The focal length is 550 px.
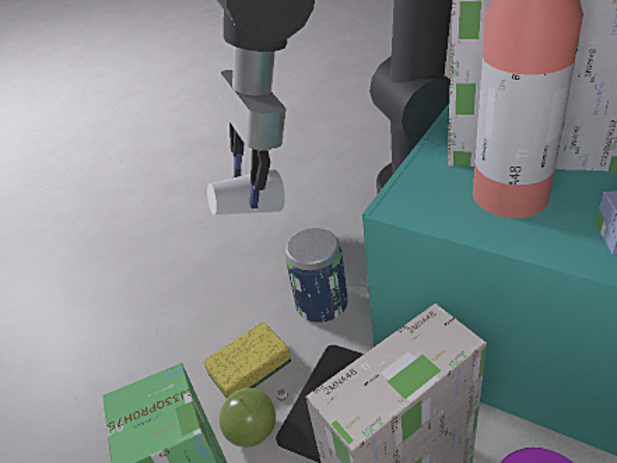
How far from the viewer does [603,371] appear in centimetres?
50.9

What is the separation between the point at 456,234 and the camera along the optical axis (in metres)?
0.517

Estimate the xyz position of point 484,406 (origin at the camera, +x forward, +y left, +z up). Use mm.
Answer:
(640, -208, -206)

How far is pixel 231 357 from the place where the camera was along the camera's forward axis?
2.331ft

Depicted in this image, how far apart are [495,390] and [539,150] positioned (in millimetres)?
291

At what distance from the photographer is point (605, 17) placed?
46.3 cm

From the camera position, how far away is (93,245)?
0.974m

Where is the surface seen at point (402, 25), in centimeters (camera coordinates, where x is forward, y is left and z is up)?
(75.1, -13.1, 28.7)

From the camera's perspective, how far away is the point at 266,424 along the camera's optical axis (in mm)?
620

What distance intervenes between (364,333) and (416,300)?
17.2cm

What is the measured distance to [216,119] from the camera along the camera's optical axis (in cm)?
127.2

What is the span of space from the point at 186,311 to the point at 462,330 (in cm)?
47.5

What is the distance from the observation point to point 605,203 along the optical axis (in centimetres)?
47.6
